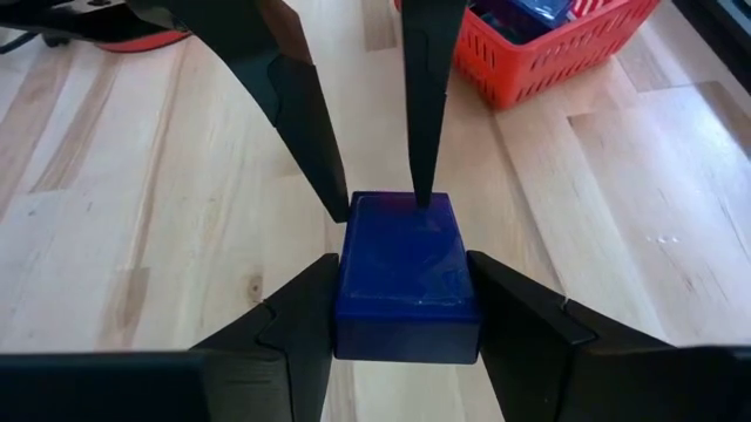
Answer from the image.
pointing line of jaws within 4.6cm of the red basket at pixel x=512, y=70
Answer yes or no.

no

please estimate depth for the blue block at pixel x=407, y=312

8.5cm

The red basket: how far in front of the fingers, along the direction the hand points?

10.9cm

